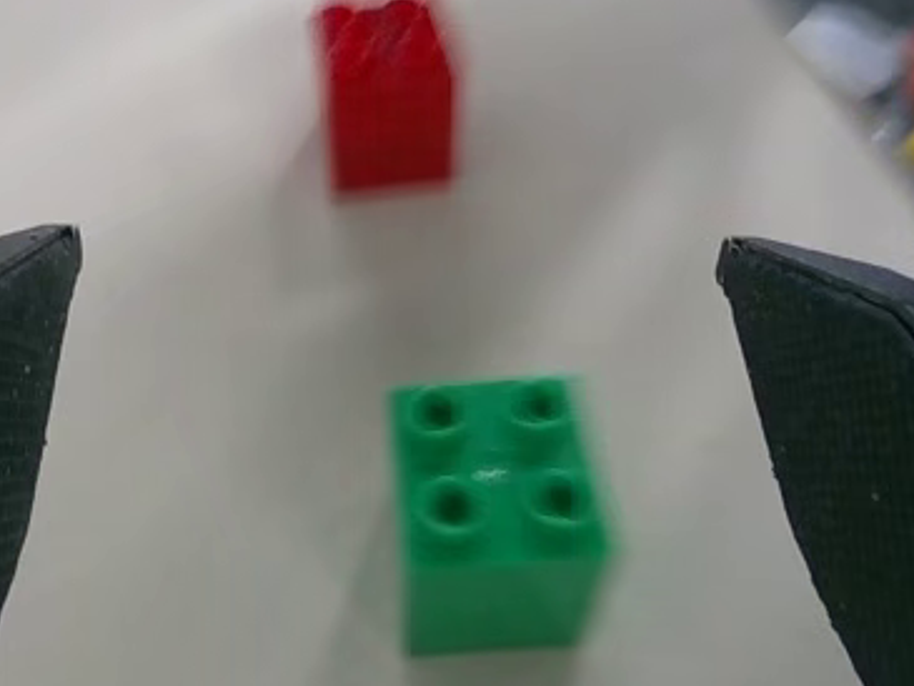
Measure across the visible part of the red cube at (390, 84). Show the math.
Actual span: about 3.1 cm
Opposite edges: (321, 91), (453, 79)
Span in the image = sqrt((453 - 321)^2 + (91 - 79)^2) = 133 px
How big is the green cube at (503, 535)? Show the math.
Actual span: about 4.5 cm
Opposite edges: (493, 380), (511, 648)
Span in the image = sqrt((511 - 493)^2 + (648 - 380)^2) = 269 px
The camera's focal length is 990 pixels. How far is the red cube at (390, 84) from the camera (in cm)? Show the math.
Depth = focal length * actual span / span in the image = 990 * 3.1 / 133 = 23.1 cm
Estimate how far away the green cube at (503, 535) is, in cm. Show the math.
Depth = focal length * actual span / span in the image = 990 * 4.5 / 269 = 16.6 cm
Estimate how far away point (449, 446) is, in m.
0.157
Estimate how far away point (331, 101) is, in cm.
23.2
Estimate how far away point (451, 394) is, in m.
0.163
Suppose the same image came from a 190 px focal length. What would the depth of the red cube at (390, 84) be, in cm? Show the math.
Depth = focal length * actual span / span in the image = 190 * 3.1 / 133 = 4.4 cm
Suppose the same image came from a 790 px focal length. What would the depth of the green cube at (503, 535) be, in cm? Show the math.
Depth = focal length * actual span / span in the image = 790 * 4.5 / 269 = 13.2 cm
